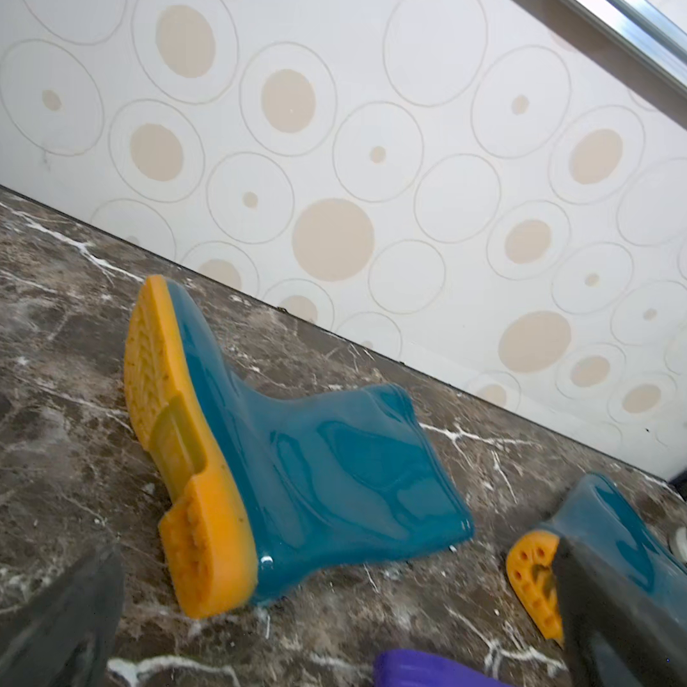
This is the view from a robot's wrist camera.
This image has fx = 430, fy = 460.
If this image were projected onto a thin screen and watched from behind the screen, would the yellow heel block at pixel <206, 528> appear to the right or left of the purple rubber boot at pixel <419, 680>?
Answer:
Right.
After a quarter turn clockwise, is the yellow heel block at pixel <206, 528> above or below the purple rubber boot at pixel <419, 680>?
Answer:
Above.
